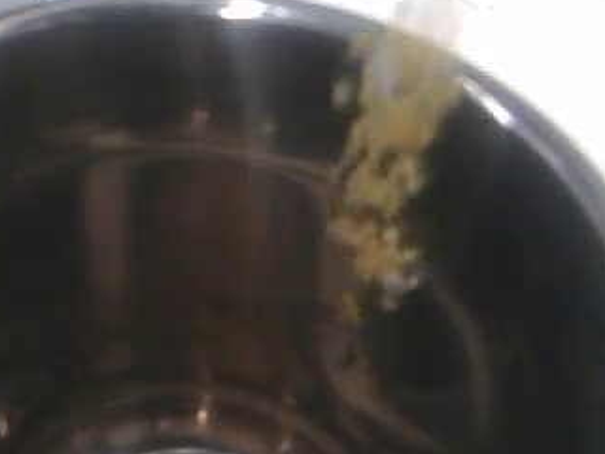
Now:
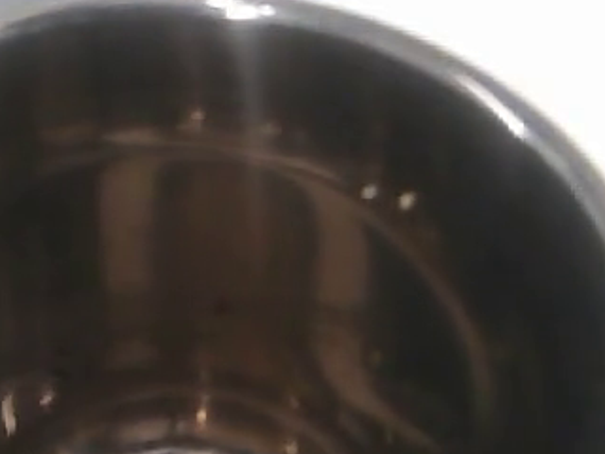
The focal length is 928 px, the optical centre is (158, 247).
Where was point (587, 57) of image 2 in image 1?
[584, 78]
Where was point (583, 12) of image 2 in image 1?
[572, 36]
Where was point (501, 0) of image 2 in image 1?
[492, 30]
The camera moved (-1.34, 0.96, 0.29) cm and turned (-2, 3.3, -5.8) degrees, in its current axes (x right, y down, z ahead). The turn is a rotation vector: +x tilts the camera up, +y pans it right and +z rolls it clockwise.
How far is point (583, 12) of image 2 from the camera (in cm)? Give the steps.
Match in image 1: (572, 36)
Lens distortion: small
Corrected for the turn = (572, 36) rotated by (2, -3.3, 5.8) degrees = (533, 47)
Disparity in x = 533 − 583 = -50 px
Pixels from centre = 533 − 158 = 375 px
Depth = (focal length × move right − pixels from centre × move ahead) ÷ disparity = (928 × (-1.34) − 375 × 0.29) ÷ (-50) = (-1243.52 − 108.75) ÷ (-50) = -1352.27 ÷ (-50) = 27.0 cm
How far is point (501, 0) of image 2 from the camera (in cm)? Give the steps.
Match in image 1: (492, 30)
Lens distortion: small
Corrected for the turn = (492, 30) rotated by (2, -3.3, 5.8) degrees = (457, 32)
Disparity in x = 457 − 501 = -44 px
Pixels from centre = 457 − 158 = 299 px
Depth = (focal length × move right − pixels from centre × move ahead) ÷ disparity = (928 × (-1.34) − 299 × 0.29) ÷ (-44) = (-1243.52 − 86.71) ÷ (-44) = -1330.23 ÷ (-44) = 30.2 cm
